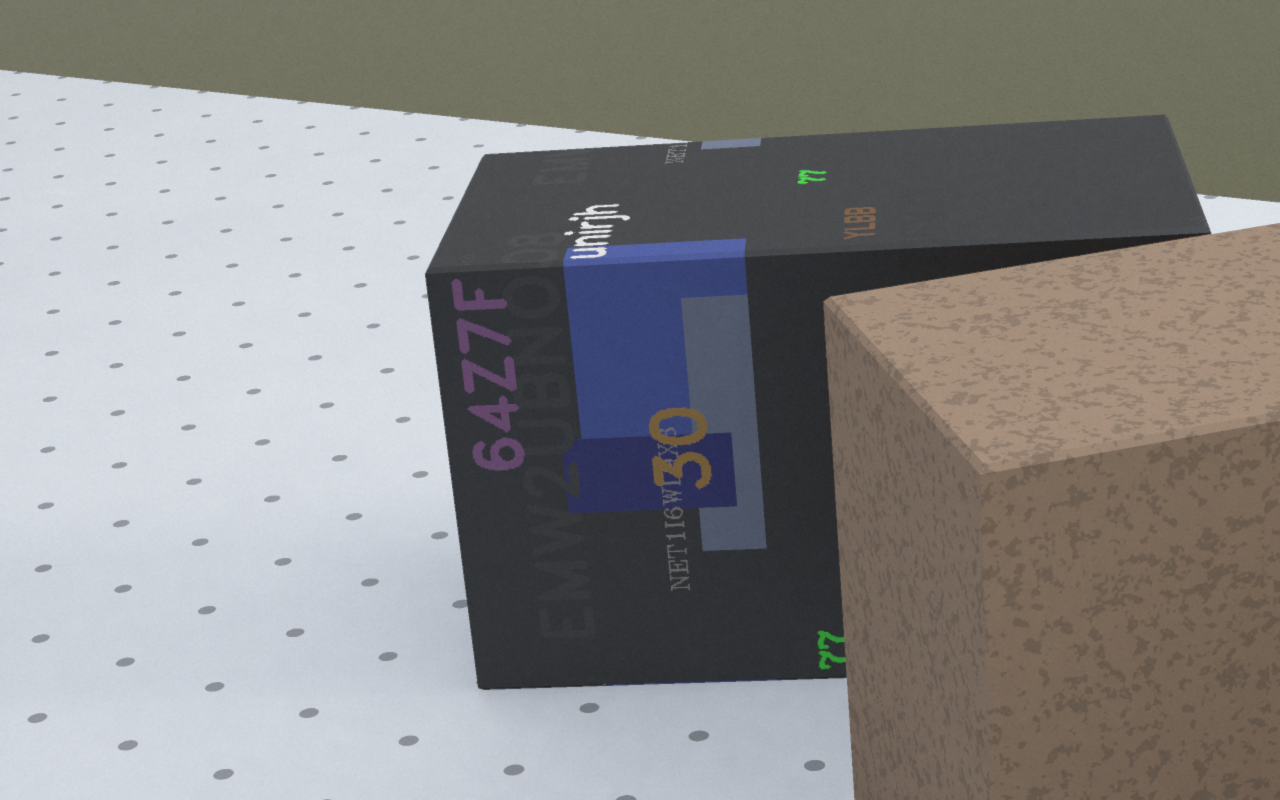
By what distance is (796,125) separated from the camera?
124.25 inches

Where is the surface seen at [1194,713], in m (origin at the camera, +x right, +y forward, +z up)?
(0.067, 0.295, -0.038)

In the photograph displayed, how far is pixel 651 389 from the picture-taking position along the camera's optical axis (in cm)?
40.1

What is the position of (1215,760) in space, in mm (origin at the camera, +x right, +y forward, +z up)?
(70, 298, -44)

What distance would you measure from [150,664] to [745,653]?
111 mm

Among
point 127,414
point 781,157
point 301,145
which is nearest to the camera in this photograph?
point 781,157

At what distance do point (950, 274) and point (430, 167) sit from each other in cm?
35.1

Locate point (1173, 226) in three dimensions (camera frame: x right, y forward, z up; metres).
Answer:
(0.083, 0.384, 0.027)

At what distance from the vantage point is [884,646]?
33.0 centimetres

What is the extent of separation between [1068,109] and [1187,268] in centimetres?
284.9

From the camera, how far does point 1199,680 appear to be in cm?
29.3

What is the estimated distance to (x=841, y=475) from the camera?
33.7cm

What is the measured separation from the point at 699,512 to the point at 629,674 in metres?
0.03

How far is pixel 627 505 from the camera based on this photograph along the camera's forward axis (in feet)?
1.34

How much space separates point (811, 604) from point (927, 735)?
9.9cm

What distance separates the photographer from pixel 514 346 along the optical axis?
40.1cm

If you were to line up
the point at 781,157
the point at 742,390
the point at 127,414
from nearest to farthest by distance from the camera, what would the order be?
1. the point at 742,390
2. the point at 781,157
3. the point at 127,414

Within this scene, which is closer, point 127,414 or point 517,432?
point 517,432

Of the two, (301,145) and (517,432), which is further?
(301,145)

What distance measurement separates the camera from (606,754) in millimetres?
404

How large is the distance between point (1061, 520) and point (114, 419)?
0.32m

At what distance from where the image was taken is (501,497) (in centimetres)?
41.2

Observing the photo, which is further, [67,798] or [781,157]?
[781,157]
